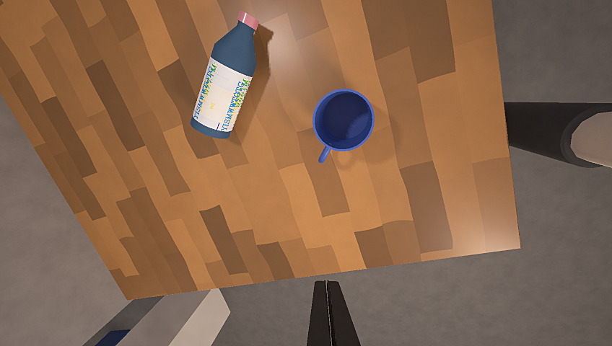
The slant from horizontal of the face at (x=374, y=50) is 0 degrees.
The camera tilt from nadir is 21 degrees.
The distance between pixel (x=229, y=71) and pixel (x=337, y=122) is 18.8 centimetres.
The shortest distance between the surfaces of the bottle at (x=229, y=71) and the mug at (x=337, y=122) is 12.5 centimetres.
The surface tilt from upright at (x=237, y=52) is 52 degrees.
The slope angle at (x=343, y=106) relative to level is 0 degrees.
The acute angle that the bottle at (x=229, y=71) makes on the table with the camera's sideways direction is 62 degrees.
